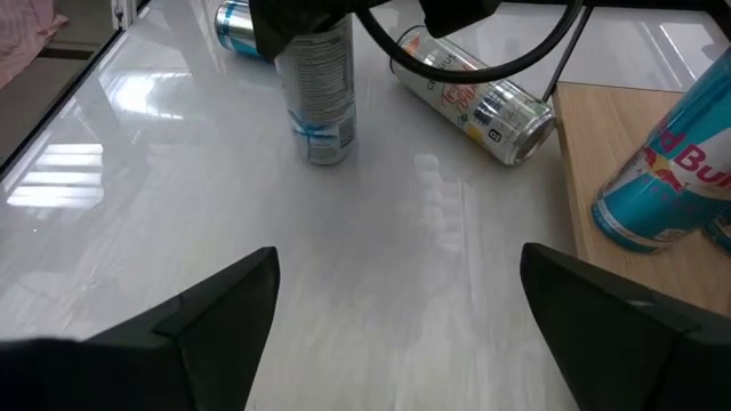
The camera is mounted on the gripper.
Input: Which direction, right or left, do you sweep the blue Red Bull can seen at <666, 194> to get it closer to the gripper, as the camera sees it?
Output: left
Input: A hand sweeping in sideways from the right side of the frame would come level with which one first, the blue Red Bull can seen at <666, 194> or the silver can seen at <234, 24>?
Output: the blue Red Bull can
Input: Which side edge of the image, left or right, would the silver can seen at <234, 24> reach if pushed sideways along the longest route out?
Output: right
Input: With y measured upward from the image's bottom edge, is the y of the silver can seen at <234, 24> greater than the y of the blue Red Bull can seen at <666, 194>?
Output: yes
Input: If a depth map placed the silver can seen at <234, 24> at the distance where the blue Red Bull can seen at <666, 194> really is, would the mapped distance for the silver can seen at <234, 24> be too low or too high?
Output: too low
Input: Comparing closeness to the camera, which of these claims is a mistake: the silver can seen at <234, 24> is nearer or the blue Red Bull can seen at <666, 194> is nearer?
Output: the silver can is nearer
